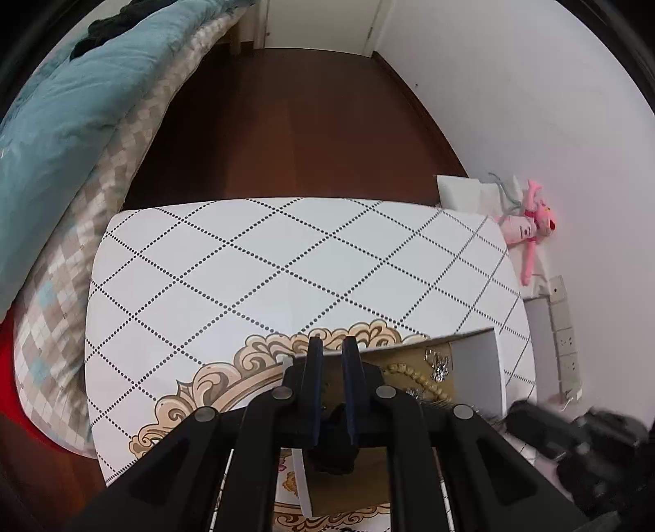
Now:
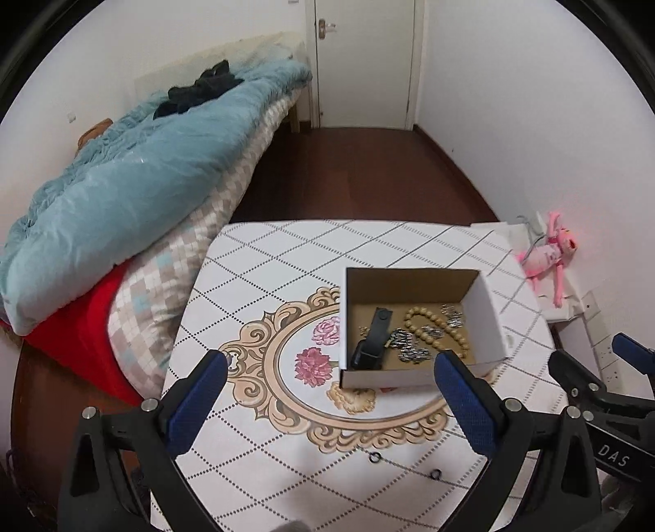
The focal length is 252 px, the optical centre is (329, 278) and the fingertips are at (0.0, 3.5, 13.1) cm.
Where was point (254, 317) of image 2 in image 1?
[167, 389]
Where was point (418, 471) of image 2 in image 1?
out of view
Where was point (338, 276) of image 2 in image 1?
[276, 314]
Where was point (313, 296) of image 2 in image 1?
[242, 352]
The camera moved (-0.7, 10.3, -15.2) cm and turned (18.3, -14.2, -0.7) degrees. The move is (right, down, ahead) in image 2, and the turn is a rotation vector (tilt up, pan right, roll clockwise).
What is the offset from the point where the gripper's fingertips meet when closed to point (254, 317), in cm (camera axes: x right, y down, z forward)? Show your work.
In image 1: (167, 389)
Lens distortion: too large to triangulate
Depth by eye ≈ 31.9 cm
Right of the camera ≈ -9.8 cm
Down from the camera ≈ 5.2 cm
From the fingertips = (right, down, depth) - fingertips = (-9.8, 5.2, 31.9) - (0.0, 3.5, 13.1) = (-9.8, 1.7, 18.8) cm
Is that point where the fingertips would close? no
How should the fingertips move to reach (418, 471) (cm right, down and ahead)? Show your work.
In image 1: out of view, so can't triangulate
Depth by eye ≈ 19.6 cm
Right of the camera ≈ 9.4 cm
Down from the camera ≈ 20.5 cm
From the fingertips = (right, down, depth) - fingertips = (9.4, 20.5, 19.6) - (0.0, 3.5, 13.1) = (9.4, 17.0, 6.5) cm
Is that point where the fingertips would close? no
